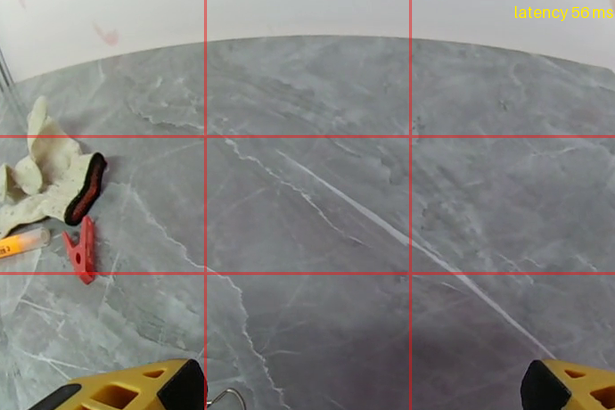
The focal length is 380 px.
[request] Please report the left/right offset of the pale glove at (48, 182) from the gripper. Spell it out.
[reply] twenty-eight centimetres left
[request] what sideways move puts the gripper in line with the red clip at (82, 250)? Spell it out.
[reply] nineteen centimetres left
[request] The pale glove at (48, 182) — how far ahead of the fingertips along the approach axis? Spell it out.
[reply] seventeen centimetres
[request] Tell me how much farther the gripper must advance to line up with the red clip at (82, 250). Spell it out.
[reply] eleven centimetres
